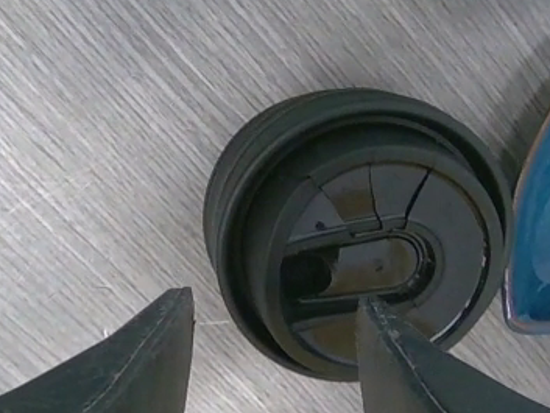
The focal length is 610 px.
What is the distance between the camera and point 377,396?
0.116 meters

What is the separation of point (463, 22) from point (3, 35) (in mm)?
159

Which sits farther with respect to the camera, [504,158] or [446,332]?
[504,158]

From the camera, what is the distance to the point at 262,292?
0.163 meters

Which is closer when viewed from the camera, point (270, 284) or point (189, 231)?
point (270, 284)

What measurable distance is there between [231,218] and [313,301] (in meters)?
0.032

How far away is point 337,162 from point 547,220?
0.330 ft

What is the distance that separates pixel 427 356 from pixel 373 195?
69 millimetres

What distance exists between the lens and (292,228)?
0.528 ft

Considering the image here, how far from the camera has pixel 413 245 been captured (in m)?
0.170

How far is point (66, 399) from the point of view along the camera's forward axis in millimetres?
81

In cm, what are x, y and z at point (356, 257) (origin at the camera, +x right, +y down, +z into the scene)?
(2.2, 1.4, 16.8)

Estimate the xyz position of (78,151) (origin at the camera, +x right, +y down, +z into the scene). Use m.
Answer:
(-0.067, -0.018, 0.209)

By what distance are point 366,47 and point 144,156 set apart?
0.287ft

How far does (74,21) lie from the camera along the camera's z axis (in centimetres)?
20.5

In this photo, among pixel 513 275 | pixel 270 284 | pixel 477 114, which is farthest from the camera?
pixel 477 114

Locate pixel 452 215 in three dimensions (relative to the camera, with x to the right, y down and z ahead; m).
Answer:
(0.050, 0.003, 0.170)

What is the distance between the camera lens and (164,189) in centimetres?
21.4

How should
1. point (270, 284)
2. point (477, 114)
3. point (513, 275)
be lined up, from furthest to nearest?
point (477, 114) > point (513, 275) > point (270, 284)

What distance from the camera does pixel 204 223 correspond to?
21.3cm

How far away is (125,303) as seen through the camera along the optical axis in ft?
0.708
